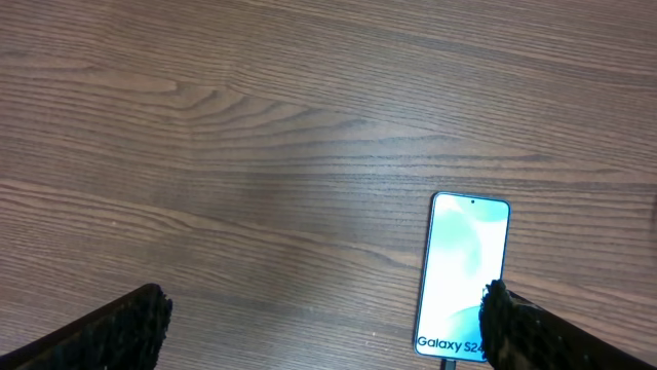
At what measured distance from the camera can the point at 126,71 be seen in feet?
1.057

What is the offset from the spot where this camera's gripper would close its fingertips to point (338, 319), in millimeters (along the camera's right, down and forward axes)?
(10, 96, 229)

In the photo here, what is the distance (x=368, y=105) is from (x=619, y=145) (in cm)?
25.6

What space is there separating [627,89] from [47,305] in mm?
610

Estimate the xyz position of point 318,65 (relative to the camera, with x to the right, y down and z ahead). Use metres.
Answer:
(-0.010, -0.117, 0.326)

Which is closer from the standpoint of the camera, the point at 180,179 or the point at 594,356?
the point at 594,356

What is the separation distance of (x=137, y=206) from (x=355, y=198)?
0.696 feet

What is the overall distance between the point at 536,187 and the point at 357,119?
190 mm

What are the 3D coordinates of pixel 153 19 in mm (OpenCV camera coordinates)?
(-172, -163, 323)

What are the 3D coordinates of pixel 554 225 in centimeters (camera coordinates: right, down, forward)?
(22.4, 4.0, 32.9)

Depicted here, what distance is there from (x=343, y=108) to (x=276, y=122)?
66mm

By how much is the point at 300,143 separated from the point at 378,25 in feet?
0.458

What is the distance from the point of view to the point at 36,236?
1.050 ft

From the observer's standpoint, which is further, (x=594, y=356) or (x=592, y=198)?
(x=592, y=198)

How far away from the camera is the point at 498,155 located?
0.328m

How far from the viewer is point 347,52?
326mm

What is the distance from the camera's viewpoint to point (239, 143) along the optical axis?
1.062 feet

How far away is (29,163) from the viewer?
0.320 meters

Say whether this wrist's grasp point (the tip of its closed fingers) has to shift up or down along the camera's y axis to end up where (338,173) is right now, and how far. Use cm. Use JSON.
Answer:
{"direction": "up", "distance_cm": 4.6}

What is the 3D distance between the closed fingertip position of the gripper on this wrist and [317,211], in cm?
23.0

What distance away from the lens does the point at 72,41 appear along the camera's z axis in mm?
321

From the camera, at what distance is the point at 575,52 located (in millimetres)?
330

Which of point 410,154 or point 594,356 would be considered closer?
point 594,356

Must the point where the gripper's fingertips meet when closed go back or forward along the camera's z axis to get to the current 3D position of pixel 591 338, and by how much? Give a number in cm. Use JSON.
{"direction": "back", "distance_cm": 3.0}

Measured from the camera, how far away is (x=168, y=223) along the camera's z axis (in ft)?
1.056
